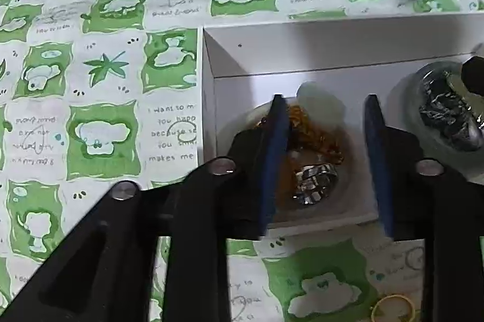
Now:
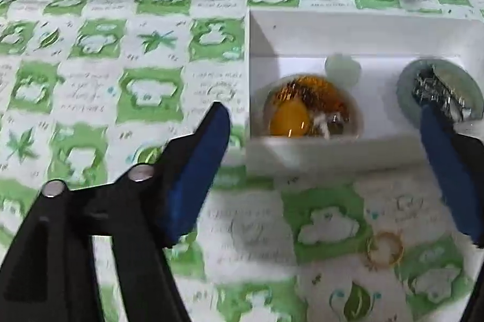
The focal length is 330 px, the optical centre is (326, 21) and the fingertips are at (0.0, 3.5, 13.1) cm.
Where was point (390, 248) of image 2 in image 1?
[398, 311]
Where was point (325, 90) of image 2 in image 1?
[308, 123]
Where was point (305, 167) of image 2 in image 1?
[290, 225]
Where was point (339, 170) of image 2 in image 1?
[334, 224]
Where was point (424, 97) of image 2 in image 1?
[437, 117]
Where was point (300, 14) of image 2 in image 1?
[267, 27]
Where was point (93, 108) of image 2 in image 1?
[42, 161]
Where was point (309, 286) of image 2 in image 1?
out of view
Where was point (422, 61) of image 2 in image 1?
[432, 68]
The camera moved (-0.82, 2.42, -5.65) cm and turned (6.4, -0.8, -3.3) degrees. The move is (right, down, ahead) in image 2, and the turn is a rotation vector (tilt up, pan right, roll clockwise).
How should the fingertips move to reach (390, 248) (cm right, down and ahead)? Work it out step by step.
In image 1: (398, 311)
Lens distortion: too large to triangulate
Estimated depth: about 14.7 cm
Right of the camera: about 3.5 cm
Down from the camera: about 12.4 cm
From the fingertips = (right, down, depth) - fingertips = (3.5, 12.4, 14.7) - (0.0, 3.5, 13.1) = (3.5, 8.9, 1.6) cm
Between the fingers? no
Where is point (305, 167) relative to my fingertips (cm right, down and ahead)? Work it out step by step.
In image 1: (290, 225)
Lens distortion: too large to triangulate
Estimated depth: about 16.3 cm
Right of the camera: about -1.1 cm
Down from the camera: about 7.7 cm
From the fingertips = (right, down, depth) - fingertips = (-1.1, 7.7, 16.3) - (0.0, 3.5, 13.1) = (-1.1, 4.2, 3.2) cm
Between the fingers? no
